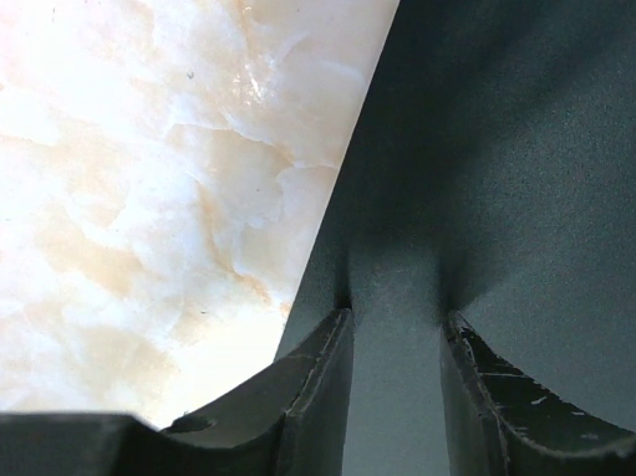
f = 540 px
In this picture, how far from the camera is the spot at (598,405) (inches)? 6.2
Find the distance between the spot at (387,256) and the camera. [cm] 14.1
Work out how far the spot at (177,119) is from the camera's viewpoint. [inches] 5.0
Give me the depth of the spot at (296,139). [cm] 12.7
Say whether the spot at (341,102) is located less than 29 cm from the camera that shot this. yes
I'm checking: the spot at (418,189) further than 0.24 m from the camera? no
